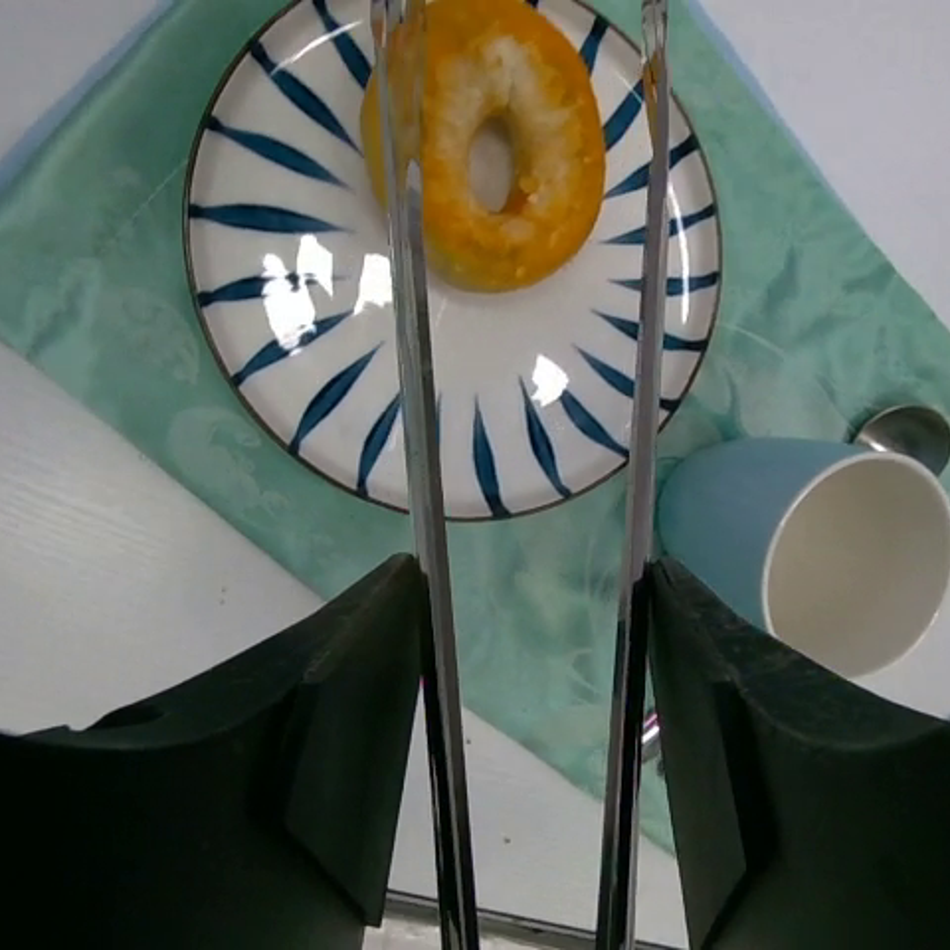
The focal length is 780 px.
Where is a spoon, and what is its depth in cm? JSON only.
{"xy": [907, 430], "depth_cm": 36.2}
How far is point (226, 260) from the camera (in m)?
0.26
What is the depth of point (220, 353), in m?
0.27
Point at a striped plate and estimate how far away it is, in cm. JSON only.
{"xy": [287, 226], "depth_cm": 27.0}
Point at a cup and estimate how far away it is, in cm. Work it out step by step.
Location: (824, 539)
Opposite edges: (692, 457), (940, 606)
Size in pixels = sqrt((940 - 692)**2 + (606 - 457)**2) = 289 px
Actual size ~ 10.9 cm
Distance from the camera = focal length * actual size / size in pixels = 780 * 10.9 / 289 = 29.4 cm
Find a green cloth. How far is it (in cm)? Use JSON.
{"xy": [68, 268], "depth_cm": 25.1}
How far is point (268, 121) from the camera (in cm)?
26.1
